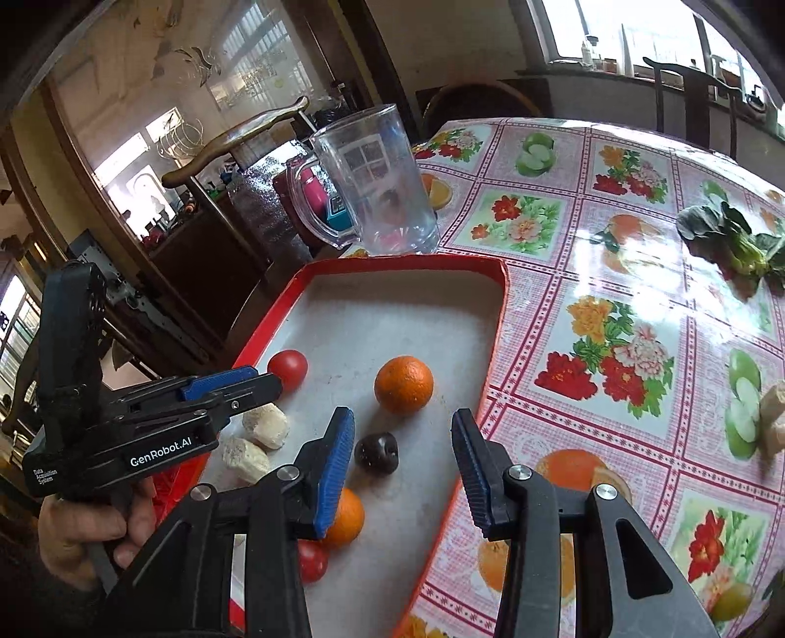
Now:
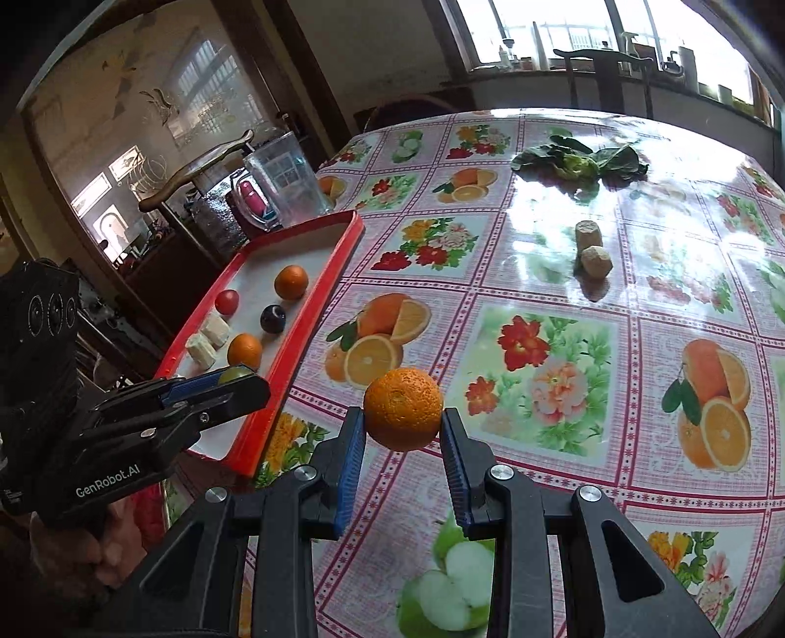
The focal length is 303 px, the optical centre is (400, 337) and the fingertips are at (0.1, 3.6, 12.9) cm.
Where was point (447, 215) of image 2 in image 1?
[624, 298]
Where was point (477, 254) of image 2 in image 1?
[677, 394]
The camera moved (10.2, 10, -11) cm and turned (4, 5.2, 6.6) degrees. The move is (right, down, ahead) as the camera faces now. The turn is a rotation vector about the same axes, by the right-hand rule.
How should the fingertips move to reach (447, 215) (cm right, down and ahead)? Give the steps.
Same point in image 1: (624, 298)
Lens distortion: too large to triangulate
Estimated depth ≈ 31.2 cm
Right of the camera ≈ 5.2 cm
Down from the camera ≈ -13.5 cm
From the fingertips = (right, down, depth) - fingertips = (5.2, -13.5, 31.2) - (0.1, 3.6, 12.9) = (5.1, -17.1, 18.3) cm
Between the fingers? no
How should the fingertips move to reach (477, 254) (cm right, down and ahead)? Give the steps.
Same point in image 1: (677, 394)
Lens distortion: too large to triangulate
Estimated depth ≈ 25.2 cm
Right of the camera ≈ 6.8 cm
Down from the camera ≈ -7.3 cm
From the fingertips = (right, down, depth) - fingertips = (6.8, -7.3, 25.2) - (0.1, 3.6, 12.9) = (6.7, -10.9, 12.3) cm
Between the fingers? no
